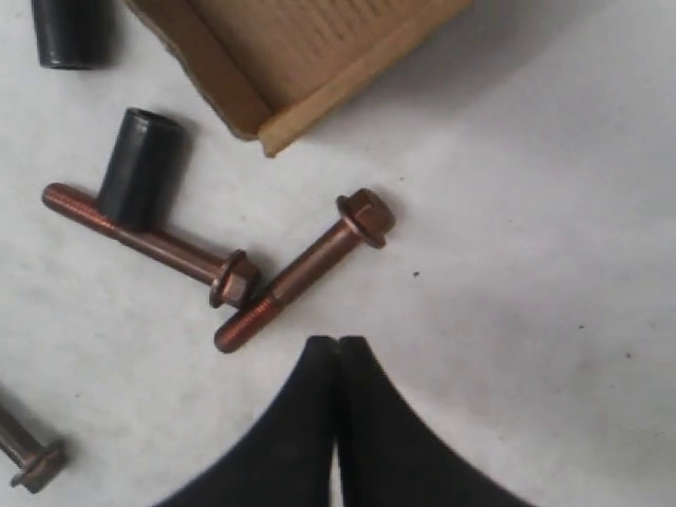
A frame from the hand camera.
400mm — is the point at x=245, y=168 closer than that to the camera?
yes

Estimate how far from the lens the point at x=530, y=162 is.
15.7cm

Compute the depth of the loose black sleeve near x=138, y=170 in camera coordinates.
15.7cm

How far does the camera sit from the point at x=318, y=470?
6.6cm

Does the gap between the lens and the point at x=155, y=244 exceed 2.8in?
yes

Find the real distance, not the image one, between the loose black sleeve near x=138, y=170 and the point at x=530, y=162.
11.9cm

